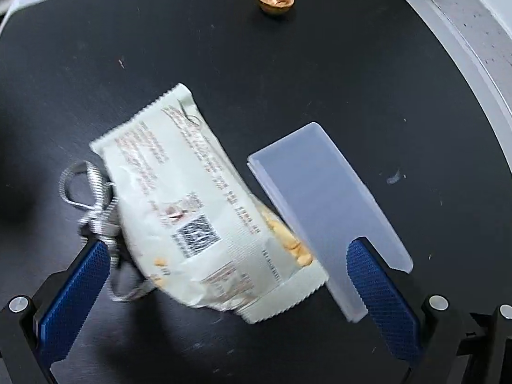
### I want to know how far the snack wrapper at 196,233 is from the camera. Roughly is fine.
12 centimeters

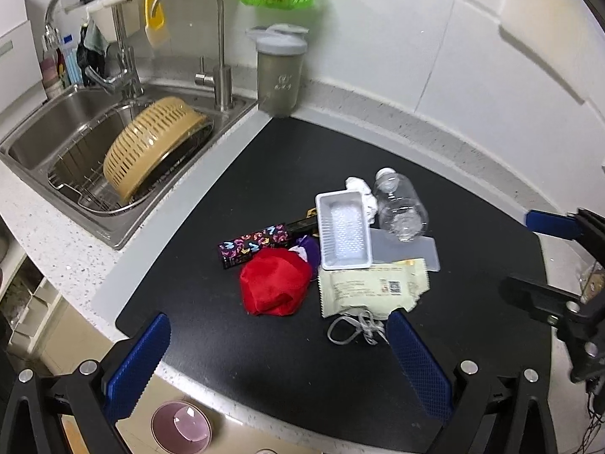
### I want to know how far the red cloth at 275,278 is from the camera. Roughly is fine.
23 centimeters

